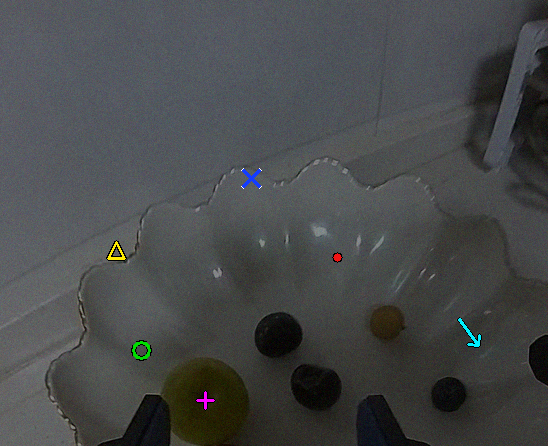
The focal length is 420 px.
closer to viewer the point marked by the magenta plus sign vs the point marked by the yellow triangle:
the point marked by the magenta plus sign
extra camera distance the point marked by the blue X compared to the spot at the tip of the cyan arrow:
6 cm
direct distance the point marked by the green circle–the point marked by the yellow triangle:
8 cm
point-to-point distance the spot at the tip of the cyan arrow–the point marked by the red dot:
12 cm
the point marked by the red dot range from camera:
29 cm
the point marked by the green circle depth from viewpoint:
24 cm
